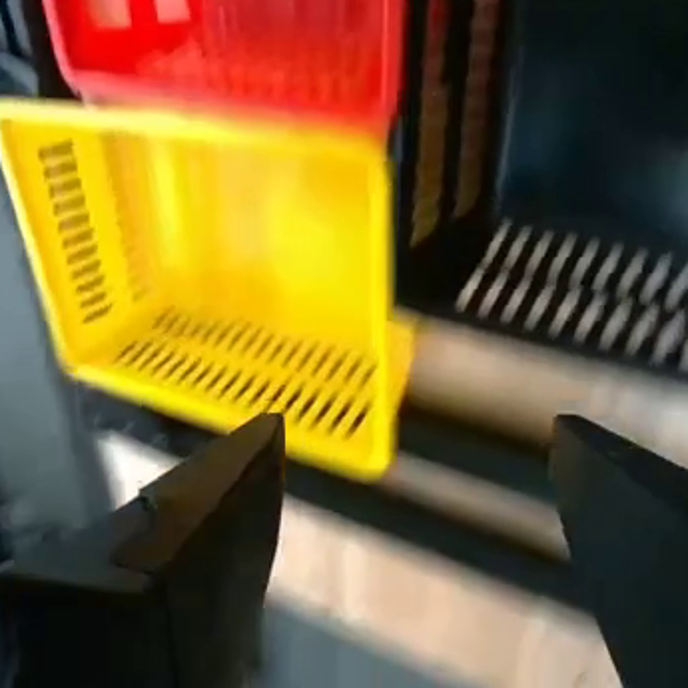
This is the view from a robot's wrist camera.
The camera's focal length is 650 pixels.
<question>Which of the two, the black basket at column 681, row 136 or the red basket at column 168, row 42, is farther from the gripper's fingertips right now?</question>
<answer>the red basket</answer>
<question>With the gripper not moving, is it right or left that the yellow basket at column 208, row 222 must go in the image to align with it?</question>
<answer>right</answer>
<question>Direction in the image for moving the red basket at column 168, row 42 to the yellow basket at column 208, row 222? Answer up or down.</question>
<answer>down</answer>
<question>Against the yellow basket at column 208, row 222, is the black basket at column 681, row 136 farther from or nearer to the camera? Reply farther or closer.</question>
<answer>closer</answer>
